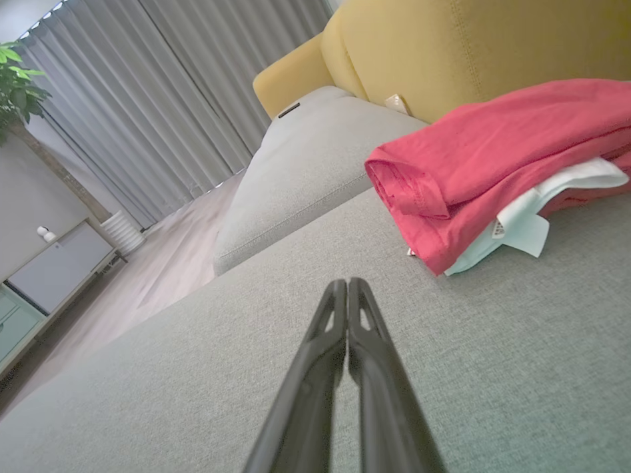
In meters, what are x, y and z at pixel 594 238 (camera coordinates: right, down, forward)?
(0.168, 0.001, 0.182)

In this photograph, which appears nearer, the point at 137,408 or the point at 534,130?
the point at 534,130

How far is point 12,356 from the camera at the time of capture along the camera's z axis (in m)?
1.872

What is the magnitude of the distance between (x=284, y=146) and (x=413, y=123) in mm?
488

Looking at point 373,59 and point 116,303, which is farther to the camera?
point 116,303

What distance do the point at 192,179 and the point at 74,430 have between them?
387.6cm

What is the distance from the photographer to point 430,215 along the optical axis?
0.219 metres

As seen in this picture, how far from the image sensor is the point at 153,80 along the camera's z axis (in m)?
3.494

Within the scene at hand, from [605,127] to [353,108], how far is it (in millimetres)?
996

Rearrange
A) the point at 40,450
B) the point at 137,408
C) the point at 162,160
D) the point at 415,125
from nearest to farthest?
the point at 137,408
the point at 40,450
the point at 415,125
the point at 162,160

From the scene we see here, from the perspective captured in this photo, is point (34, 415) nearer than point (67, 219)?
Yes

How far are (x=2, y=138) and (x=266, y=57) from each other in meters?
2.434

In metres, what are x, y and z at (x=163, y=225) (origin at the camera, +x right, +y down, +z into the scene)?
(-1.625, -0.111, 3.687)

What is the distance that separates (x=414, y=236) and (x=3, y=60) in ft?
12.968

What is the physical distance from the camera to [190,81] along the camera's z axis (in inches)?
138.08

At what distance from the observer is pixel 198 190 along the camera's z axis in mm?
3995

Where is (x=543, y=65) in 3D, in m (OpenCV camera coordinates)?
(0.350, -0.264, 0.488)

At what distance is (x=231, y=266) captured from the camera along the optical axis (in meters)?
0.687

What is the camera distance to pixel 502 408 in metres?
0.140

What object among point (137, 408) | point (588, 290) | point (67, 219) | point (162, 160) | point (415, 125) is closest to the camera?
point (588, 290)

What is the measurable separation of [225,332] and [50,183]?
12.486ft

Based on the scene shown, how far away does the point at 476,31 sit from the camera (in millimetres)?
481

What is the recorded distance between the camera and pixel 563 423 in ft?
0.403
